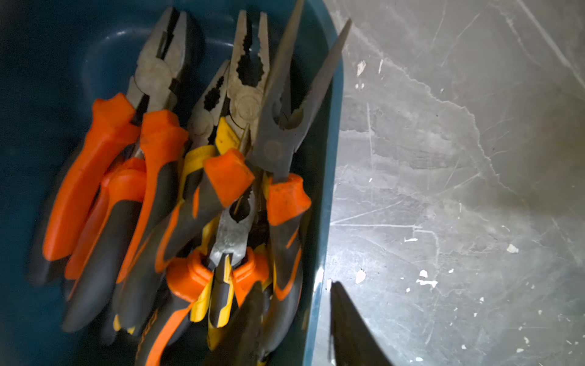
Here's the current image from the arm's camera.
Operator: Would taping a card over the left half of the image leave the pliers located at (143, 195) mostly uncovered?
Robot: No
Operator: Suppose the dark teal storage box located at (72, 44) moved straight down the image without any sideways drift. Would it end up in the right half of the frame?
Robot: No
